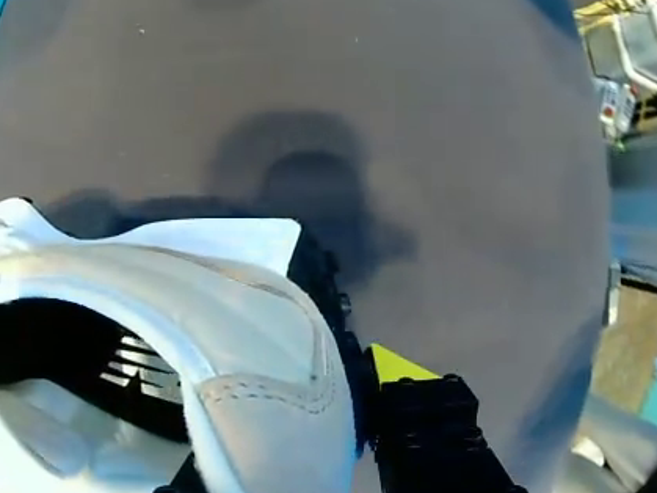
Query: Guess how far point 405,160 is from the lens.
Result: roughly 21.3 cm
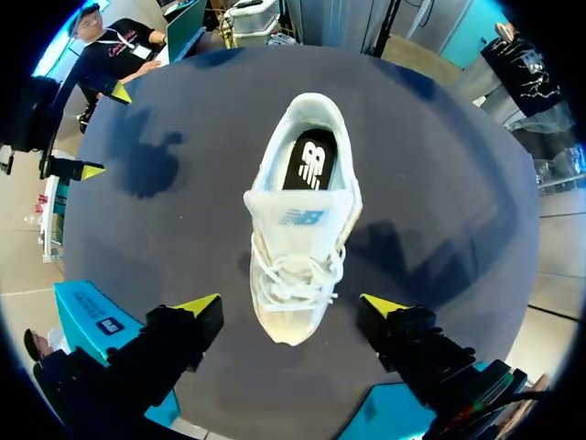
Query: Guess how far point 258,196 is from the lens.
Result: roughly 11.3 cm
